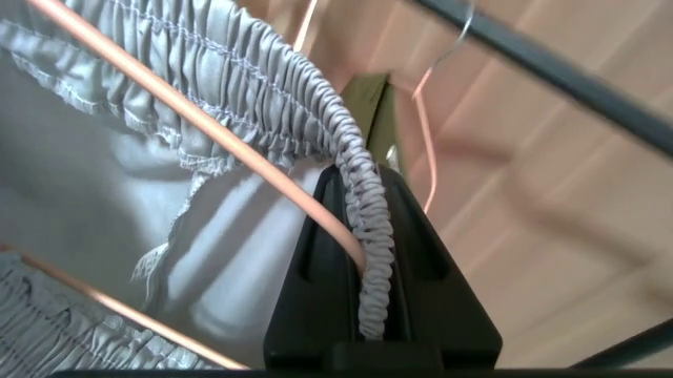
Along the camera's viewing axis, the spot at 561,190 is five hundred seventeen millimetres out.
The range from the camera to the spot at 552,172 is five hundred ten millimetres.
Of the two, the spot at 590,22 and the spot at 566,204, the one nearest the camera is the spot at 590,22.
